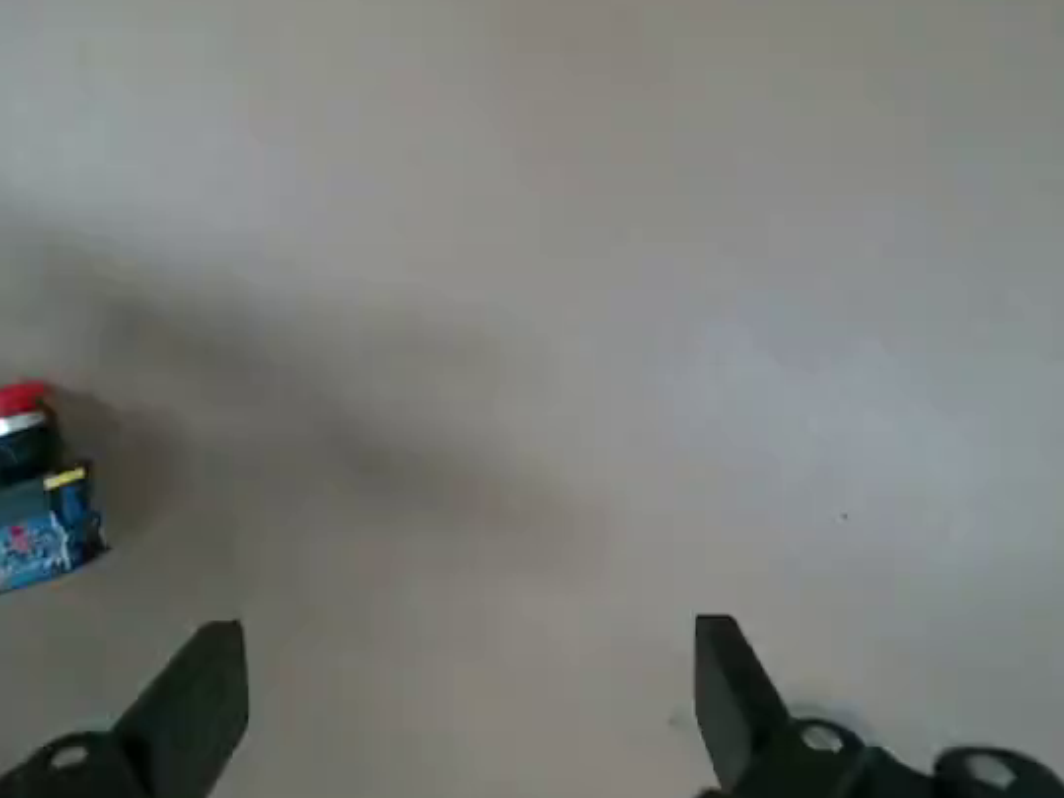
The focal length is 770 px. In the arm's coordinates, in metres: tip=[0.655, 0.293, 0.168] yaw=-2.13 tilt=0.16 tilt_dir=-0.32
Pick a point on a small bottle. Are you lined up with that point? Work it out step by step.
Small bottle: pixel (14, 485)
Spot straight below the gripper: (514, 503)
Gap right in the picture ~ -0.194 m
Gap up in the picture ~ 0.011 m
Picture right, in the arm's axes = (cos(yaw), sin(yaw)) = (cos(-2.13), sin(-2.13)) = (-0.531, -0.848)
Picture up, in the arm's axes = (-sin(yaw), cos(yaw)) = (0.848, -0.531)
Move = gap right * picture right + gap up * picture up = -0.194 * (-0.531, -0.848) + 0.011 * (0.848, -0.531) = (0.112, 0.159) m
Goal = tip + move = (0.655, 0.293) + (0.112, 0.159) = (0.767, 0.452) m
Distance to move = sqrt(0.112**2 + 0.159**2) = 0.194 m
Lined up (within 0.02 m)? 0.194 >= 0.02, so no
